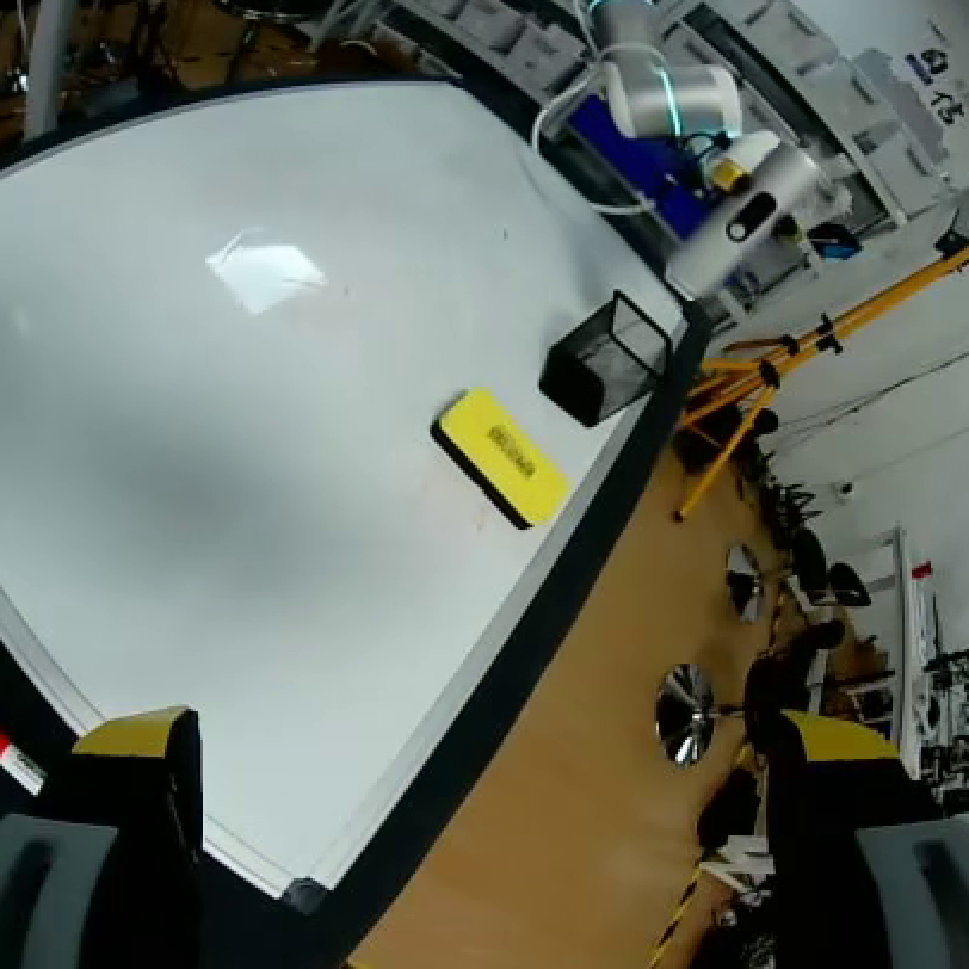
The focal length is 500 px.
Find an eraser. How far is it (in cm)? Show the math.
Pixel: (502, 457)
Endpoints: (451, 402), (555, 517)
Apparent size = √((555 − 451)² + (517 − 402)²) = 155 px
True size ≈ 11.6 cm
Distance = focal length × true size ÷ apparent size = 500 × 11.6 ÷ 155 = 37.4 cm
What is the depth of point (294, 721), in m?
0.249
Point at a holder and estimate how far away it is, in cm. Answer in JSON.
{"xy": [609, 359], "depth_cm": 41.0}
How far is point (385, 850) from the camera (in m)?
0.246
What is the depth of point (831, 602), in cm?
171.0
